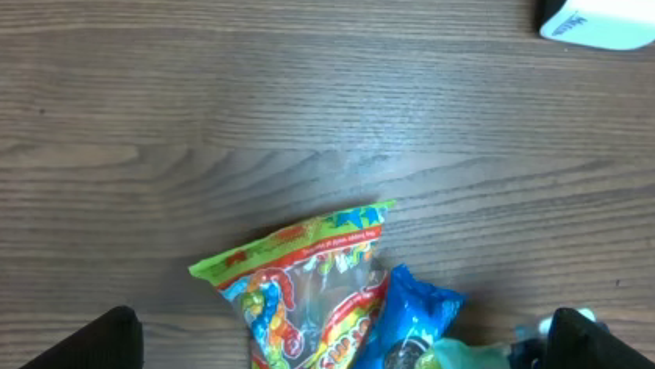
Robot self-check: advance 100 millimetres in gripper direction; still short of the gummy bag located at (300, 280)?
Yes.

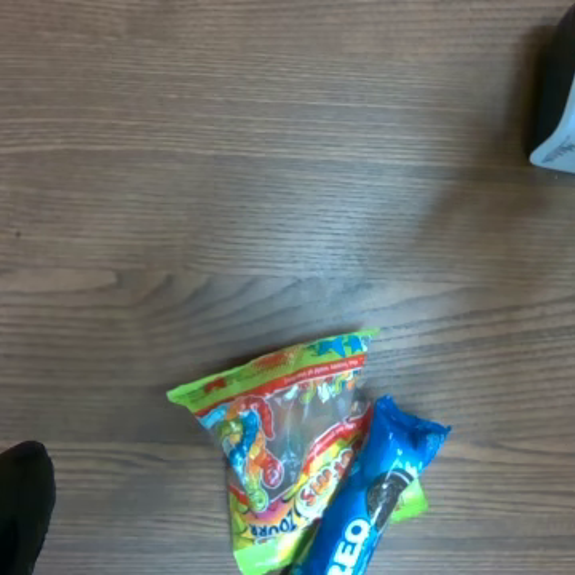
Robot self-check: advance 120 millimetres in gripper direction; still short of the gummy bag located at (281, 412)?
Yes.

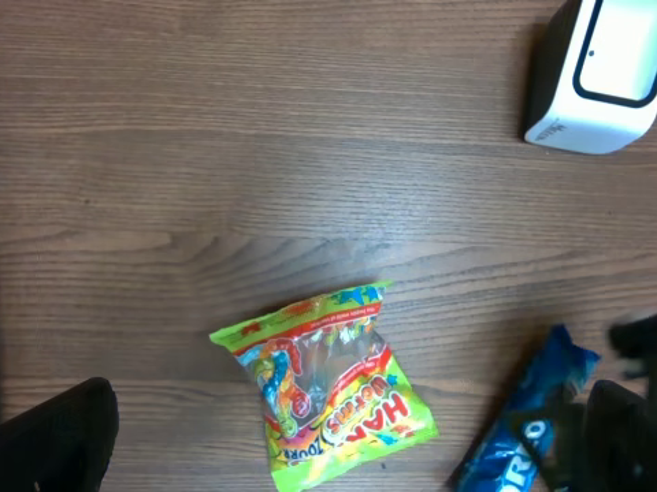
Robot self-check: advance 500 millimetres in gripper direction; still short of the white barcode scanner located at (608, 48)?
No.

